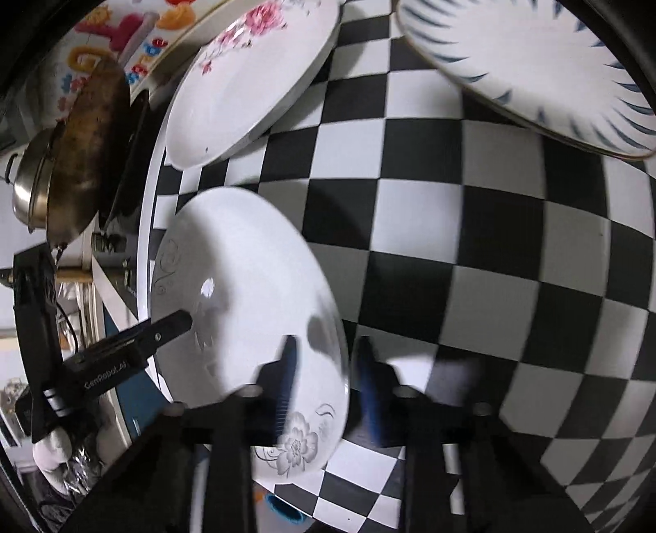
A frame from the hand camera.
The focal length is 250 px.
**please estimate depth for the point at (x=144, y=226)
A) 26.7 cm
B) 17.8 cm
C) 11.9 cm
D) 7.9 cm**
A)

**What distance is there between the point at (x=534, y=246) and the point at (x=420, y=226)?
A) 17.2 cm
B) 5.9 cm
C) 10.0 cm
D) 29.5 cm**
B)

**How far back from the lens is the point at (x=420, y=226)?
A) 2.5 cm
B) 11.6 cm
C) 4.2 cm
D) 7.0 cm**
B)

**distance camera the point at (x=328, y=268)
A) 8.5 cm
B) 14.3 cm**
B)

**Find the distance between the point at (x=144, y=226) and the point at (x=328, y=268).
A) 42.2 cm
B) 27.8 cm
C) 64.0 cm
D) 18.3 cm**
B)

